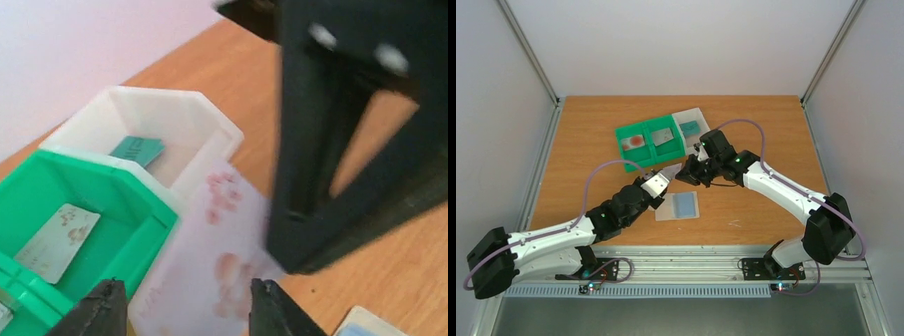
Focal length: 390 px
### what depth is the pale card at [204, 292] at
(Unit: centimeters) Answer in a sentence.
Its depth is about 13.8 centimeters.

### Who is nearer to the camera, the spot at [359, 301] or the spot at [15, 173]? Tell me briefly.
the spot at [359, 301]

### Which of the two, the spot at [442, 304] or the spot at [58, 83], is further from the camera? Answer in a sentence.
The spot at [58, 83] is more distant.

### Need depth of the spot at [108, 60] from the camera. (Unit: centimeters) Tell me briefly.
61.7 centimeters from the camera.

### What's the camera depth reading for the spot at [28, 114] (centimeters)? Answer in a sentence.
That's 56.3 centimeters.

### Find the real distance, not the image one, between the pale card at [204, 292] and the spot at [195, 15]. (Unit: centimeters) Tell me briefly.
64.5 centimeters or so.

